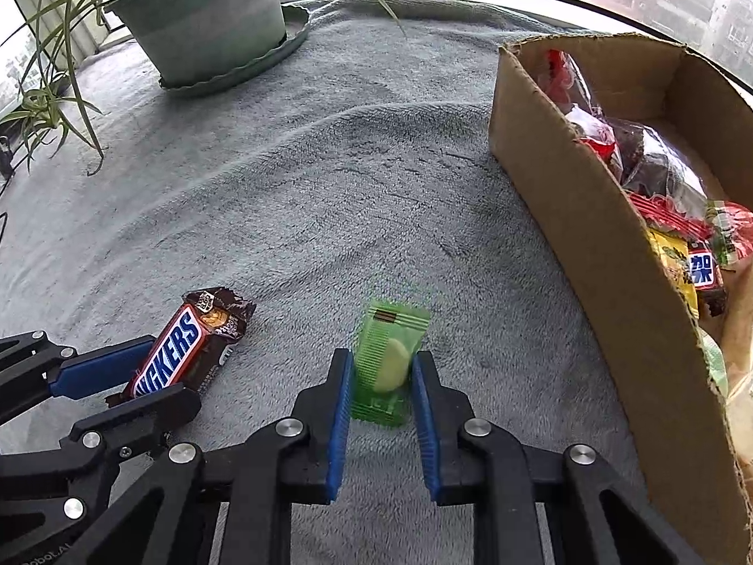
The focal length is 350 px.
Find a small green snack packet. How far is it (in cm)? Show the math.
Location: (390, 334)
Edge pixels: (371, 421), (399, 304)
Apparent size = sqrt((399 - 371)^2 + (421 - 304)^2) = 120 px
Actual size: about 4.4 cm
Distance = focal length * actual size / apparent size = 350 * 4.4 / 120 = 12.8 cm
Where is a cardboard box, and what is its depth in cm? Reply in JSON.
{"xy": [648, 81], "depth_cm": 14.2}
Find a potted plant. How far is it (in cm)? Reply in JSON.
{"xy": [204, 15], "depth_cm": 17.2}
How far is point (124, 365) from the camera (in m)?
0.12
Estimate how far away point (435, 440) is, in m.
0.08
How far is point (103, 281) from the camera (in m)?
0.16
